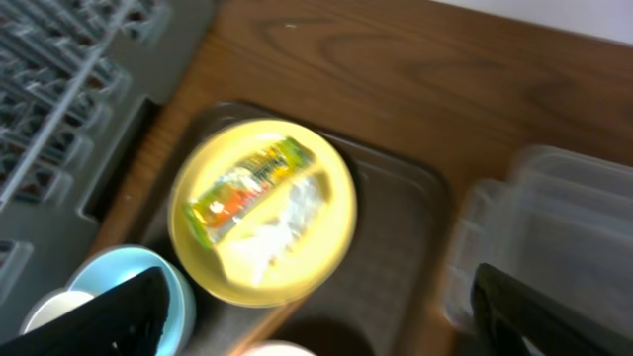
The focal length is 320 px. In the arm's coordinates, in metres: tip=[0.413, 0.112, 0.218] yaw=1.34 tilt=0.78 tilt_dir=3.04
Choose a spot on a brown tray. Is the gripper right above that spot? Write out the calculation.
Brown tray: at (366, 302)
Spot straight below the gripper: (344, 293)
Gap right in the image ≈ 0.020 m
Gap up in the image ≈ -0.009 m
Image right, in the arm's axes = (cos(yaw), sin(yaw)) = (cos(1.34), sin(1.34)) = (0.229, 0.973)
Image up, in the arm's axes = (-sin(yaw), cos(yaw)) = (-0.973, 0.229)
Move = gap right * image right + gap up * image up = 0.020 * (0.229, 0.973) + (-0.009) * (-0.973, 0.229) = (0.013, 0.017) m
New position = tip + move = (0.413, 0.112) + (0.013, 0.017) = (0.426, 0.129) m
Length of the move = sqrt(0.013^2 + 0.017^2) = 0.021 m
Lined up (within 0.02 m)? 0.021 >= 0.02, so no
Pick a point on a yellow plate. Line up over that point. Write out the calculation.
Yellow plate: at (298, 275)
Spot straight below the gripper: (344, 293)
Gap right in the image ≈ -0.042 m
Gap up in the image ≈ 0.015 m
Image right, in the arm's axes = (cos(yaw), sin(yaw)) = (cos(1.34), sin(1.34)) = (0.229, 0.973)
Image up, in the arm's axes = (-sin(yaw), cos(yaw)) = (-0.973, 0.229)
Move = gap right * image right + gap up * image up = -0.042 * (0.229, 0.973) + 0.015 * (-0.973, 0.229) = (-0.024, -0.037) m
New position = tip + move = (0.413, 0.112) + (-0.024, -0.037) = (0.389, 0.075) m
Length of the move = sqrt((-0.024)^2 + (-0.037)^2) = 0.044 m
Lined up already (within 0.02 m)? 0.044 >= 0.02, so no
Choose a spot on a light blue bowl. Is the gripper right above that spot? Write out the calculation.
Light blue bowl: at (124, 261)
Spot straight below the gripper: (344, 293)
Gap right in the image ≈ -0.202 m
Gap up in the image ≈ 0.025 m
Image right, in the arm's axes = (cos(yaw), sin(yaw)) = (cos(1.34), sin(1.34)) = (0.229, 0.973)
Image up, in the arm's axes = (-sin(yaw), cos(yaw)) = (-0.973, 0.229)
Move = gap right * image right + gap up * image up = -0.202 * (0.229, 0.973) + 0.025 * (-0.973, 0.229) = (-0.071, -0.191) m
New position = tip + move = (0.413, 0.112) + (-0.071, -0.191) = (0.342, -0.079) m
Length of the move = sqrt((-0.071)^2 + (-0.191)^2) = 0.204 m
Lined up (within 0.02 m)? 0.204 >= 0.02, so no
